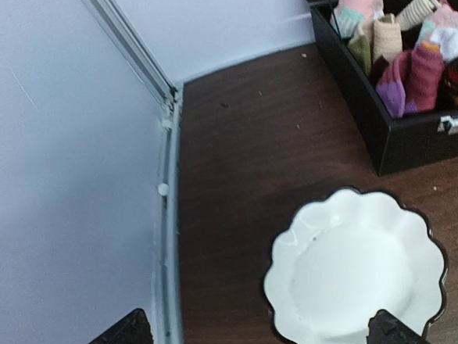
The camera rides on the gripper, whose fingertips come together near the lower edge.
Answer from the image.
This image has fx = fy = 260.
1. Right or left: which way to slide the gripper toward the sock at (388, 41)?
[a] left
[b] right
b
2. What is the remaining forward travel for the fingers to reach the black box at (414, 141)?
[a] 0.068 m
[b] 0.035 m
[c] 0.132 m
c
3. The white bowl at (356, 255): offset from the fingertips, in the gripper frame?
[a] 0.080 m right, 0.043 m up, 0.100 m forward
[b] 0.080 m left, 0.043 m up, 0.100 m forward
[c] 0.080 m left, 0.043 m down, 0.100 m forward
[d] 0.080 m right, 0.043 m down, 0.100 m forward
d
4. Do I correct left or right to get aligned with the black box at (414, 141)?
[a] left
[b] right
b
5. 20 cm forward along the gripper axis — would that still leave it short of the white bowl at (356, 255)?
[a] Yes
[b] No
b
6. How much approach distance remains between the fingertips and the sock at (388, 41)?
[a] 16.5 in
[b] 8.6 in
b
